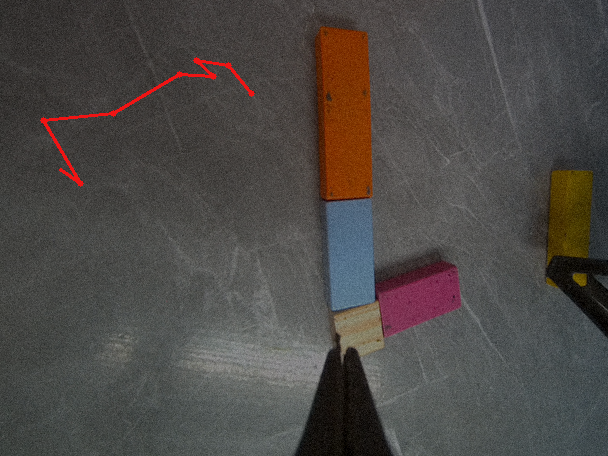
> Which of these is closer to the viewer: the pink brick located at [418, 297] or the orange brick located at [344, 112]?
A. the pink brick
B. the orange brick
B
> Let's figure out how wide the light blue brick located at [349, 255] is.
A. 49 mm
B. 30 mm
B
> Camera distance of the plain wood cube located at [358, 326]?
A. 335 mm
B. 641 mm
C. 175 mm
C
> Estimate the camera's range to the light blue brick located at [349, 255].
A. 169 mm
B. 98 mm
A
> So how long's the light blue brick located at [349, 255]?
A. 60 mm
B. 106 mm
A
